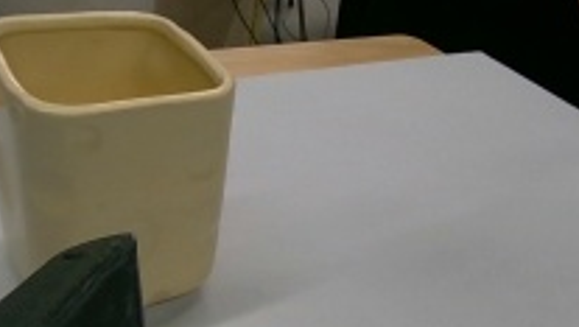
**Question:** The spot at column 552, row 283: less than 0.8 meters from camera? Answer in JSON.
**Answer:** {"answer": true}

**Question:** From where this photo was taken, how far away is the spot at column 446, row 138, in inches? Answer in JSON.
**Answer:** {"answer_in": 19.0}

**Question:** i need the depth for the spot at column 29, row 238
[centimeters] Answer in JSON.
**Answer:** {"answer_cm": 23.7}

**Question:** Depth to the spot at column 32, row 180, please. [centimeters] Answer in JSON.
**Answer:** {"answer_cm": 21.9}

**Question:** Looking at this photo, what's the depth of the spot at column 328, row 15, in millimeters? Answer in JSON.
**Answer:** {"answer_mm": 2045}

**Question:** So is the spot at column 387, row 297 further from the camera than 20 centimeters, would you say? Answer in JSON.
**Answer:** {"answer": true}

